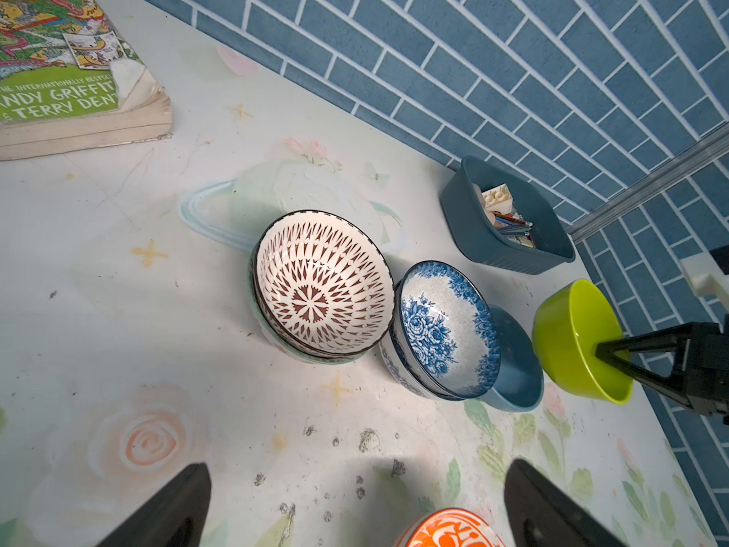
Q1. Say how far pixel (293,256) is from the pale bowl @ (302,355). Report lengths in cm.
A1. approx 8.9cm

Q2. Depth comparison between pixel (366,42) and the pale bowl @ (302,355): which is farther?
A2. Pixel (366,42) is more distant.

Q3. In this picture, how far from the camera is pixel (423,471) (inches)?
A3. It's about 10.7in away.

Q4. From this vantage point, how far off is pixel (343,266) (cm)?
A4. Pixel (343,266) sits about 28.0cm away.

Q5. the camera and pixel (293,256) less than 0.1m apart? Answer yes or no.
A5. no

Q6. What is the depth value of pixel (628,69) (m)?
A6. It's about 0.521m away.

